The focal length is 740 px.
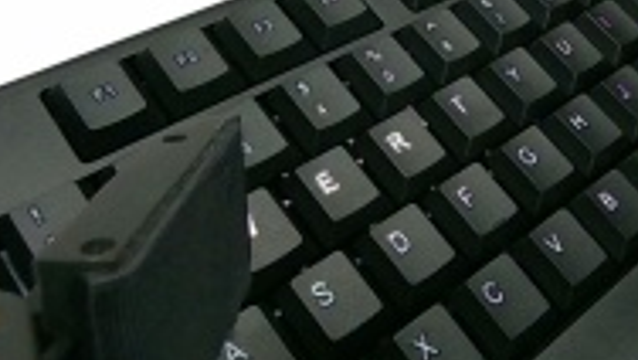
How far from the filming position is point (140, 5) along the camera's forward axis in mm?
197

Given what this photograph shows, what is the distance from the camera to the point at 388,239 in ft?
0.483

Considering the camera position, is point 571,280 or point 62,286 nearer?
point 62,286

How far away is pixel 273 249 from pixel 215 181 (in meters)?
0.054

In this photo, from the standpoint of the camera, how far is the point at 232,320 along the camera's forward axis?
10.0 cm

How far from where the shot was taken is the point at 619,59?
18.5 cm

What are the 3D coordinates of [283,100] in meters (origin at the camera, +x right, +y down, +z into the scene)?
(-0.007, -0.017, 0.162)

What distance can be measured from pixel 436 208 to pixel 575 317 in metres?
0.037

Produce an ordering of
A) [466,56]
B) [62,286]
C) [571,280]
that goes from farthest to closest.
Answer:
[466,56]
[571,280]
[62,286]

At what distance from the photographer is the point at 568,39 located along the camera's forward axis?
0.183 m

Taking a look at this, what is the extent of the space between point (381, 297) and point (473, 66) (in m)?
0.066

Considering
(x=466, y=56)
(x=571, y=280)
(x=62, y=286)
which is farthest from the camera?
(x=466, y=56)

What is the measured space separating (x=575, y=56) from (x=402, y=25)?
0.149 feet

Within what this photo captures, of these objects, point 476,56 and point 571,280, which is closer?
point 571,280

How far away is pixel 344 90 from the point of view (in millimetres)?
163

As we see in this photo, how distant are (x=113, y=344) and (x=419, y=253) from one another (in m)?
0.086

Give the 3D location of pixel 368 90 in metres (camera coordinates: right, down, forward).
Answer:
(0.012, -0.021, 0.167)

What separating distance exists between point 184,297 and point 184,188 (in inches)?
0.46

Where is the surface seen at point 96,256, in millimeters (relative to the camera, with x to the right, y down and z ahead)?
(-19, 7, 70)

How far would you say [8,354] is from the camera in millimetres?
65

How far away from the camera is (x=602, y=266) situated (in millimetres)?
153

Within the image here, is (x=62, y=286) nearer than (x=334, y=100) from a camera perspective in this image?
Yes

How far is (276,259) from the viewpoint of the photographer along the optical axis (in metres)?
0.142
